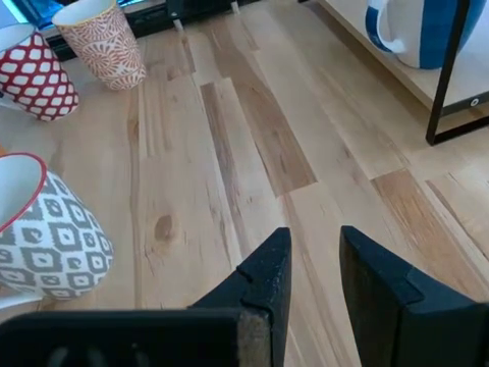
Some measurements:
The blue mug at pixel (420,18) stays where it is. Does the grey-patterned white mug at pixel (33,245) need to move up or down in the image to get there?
Up
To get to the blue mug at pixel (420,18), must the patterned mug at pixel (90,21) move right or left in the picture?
Right
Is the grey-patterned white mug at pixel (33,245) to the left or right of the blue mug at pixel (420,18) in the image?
Left
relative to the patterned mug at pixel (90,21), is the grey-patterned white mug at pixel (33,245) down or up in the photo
Down
